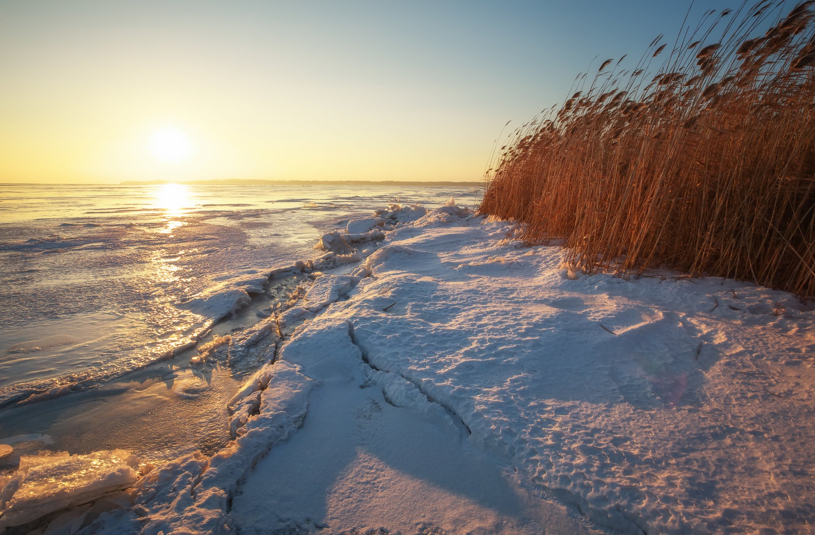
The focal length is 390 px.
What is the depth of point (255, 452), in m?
2.361
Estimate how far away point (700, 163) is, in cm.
368.2
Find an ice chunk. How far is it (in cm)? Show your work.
Pixel: (327, 290)
Edge pixels: (305, 303), (354, 277)
Span in pixels = √((354 − 305)² + (303 − 277)²) = 55 px
True span ≈ 64.7 cm
Distance = focal length × true span / span in pixels = 390 × 64.7 / 55 = 458.8 cm
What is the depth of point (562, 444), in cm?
224.8
